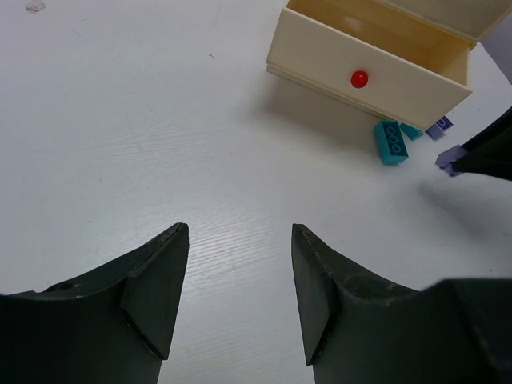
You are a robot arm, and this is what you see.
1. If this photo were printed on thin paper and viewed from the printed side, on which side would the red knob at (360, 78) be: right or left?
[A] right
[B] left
A
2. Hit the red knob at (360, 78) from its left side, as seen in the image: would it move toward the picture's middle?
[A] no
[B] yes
A
